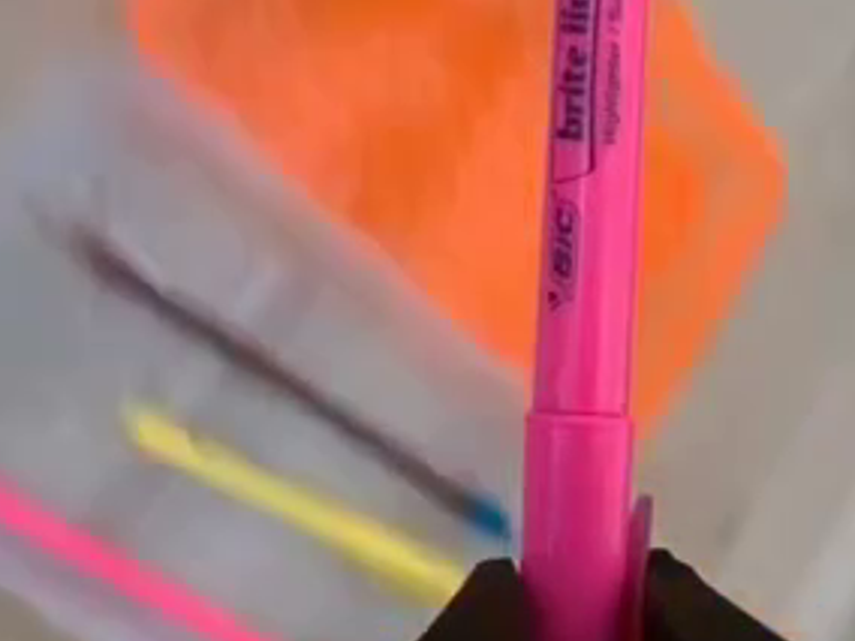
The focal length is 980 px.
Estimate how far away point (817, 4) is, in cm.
42.1
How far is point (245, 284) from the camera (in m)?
0.303
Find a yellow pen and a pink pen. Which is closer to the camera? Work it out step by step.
Yellow pen: at (359, 537), depth ~ 33.0 cm
Pink pen: at (585, 543), depth ~ 9.1 cm
Compare the depths: 9.1 < 33.0
Answer: pink pen
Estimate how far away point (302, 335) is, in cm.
31.3
